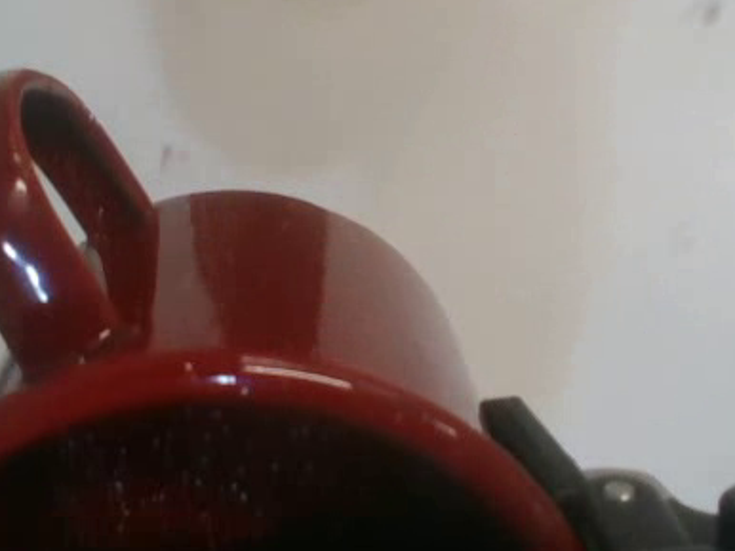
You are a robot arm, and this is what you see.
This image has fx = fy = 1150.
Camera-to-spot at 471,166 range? 41.6 centimetres
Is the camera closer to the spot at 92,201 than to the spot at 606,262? Yes
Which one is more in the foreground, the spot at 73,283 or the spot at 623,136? The spot at 73,283
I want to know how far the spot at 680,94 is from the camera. 41.1 centimetres
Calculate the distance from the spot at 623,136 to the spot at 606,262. 4.4 centimetres
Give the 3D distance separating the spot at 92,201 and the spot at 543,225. 27.7 centimetres
